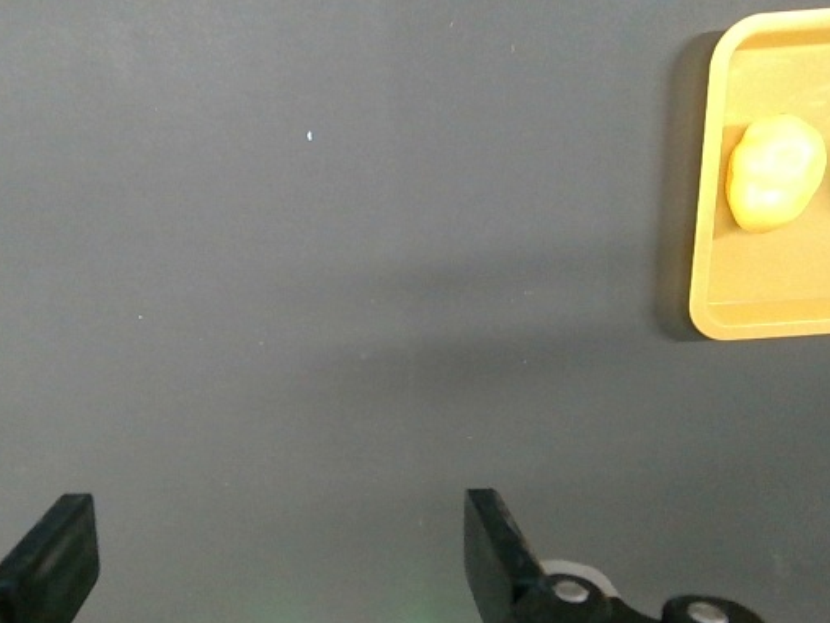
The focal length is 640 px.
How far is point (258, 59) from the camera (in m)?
0.497
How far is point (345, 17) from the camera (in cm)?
49.0
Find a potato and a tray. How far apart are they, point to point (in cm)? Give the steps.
Potato: at (775, 172), depth: about 47.8 cm
Tray: at (709, 280), depth: about 53.7 cm
Gap in the image plane: about 8.2 cm
Depth gap = 53.7 - 47.8 = 5.9 cm
Distance = sqrt(gap in the image plane^2 + depth gap^2) = sqrt(8.2^2 + 5.9^2) = 10.1 cm
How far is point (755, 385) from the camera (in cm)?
56.5
